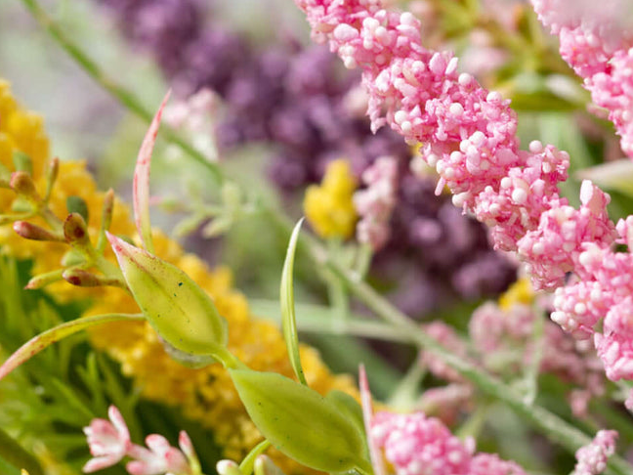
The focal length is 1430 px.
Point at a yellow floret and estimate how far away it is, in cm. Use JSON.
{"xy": [332, 202], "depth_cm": 23.3}
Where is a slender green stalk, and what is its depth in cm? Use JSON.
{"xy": [79, 51], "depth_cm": 22.3}
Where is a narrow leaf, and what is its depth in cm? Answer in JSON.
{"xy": [47, 341], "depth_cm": 16.4}
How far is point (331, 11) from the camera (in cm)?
15.7
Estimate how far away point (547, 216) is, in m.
0.153
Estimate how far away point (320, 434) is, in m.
0.158
